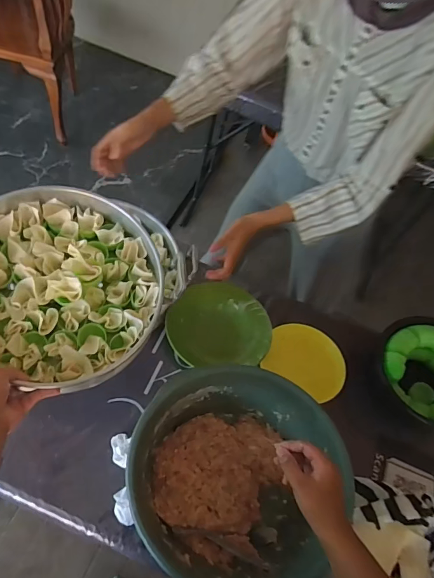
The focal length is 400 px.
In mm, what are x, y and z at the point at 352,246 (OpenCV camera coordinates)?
(345, -101, 1102)

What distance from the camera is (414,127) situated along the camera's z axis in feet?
2.40

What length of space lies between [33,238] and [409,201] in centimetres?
153.8

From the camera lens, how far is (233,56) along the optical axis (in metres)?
0.87

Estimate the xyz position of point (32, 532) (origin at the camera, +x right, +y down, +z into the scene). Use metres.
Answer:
(-0.591, 0.784, 1.115)

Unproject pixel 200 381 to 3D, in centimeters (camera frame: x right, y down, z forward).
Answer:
(-3.0, 16.3, 67.2)

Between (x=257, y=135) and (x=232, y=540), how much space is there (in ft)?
6.83

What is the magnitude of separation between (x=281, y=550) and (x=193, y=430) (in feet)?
0.79

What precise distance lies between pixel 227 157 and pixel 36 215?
176.4cm

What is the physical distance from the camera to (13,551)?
1.07 m

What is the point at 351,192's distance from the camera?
800 mm

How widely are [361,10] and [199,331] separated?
603 millimetres

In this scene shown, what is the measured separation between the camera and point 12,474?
0.63 m

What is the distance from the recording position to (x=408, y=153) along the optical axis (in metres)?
0.75

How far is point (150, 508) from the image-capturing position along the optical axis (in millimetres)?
581

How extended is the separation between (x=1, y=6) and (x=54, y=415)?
2264 millimetres

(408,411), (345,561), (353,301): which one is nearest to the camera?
(345,561)

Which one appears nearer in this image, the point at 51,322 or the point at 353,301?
the point at 51,322

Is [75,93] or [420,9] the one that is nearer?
[420,9]

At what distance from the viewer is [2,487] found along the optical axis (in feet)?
2.00

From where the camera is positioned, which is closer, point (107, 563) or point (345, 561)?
point (345, 561)

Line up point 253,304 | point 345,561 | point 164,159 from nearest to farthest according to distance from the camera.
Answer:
point 345,561 → point 253,304 → point 164,159

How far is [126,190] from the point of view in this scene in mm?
2037
